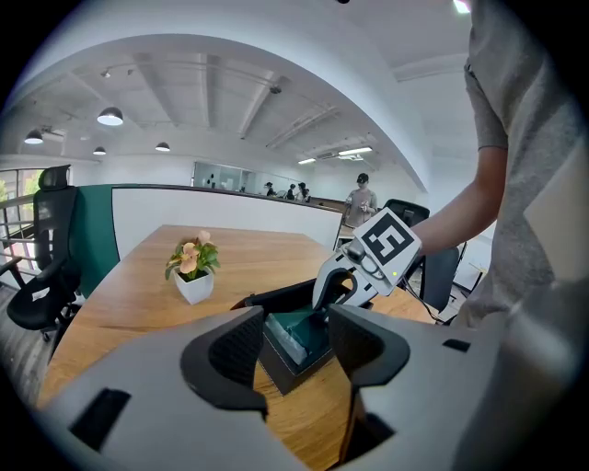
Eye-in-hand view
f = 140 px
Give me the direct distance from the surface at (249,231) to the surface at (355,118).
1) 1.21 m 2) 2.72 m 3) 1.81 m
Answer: 3)
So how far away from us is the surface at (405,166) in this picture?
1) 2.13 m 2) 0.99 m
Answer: 1)
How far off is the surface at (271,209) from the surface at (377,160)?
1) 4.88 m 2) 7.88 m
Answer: 1)
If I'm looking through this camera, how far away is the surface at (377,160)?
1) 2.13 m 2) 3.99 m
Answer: 2)
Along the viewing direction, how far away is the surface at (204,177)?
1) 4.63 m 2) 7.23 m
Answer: 1)
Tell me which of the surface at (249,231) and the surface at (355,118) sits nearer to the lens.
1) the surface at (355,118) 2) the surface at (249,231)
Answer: 2)
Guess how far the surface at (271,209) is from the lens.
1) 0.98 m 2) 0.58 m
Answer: 1)
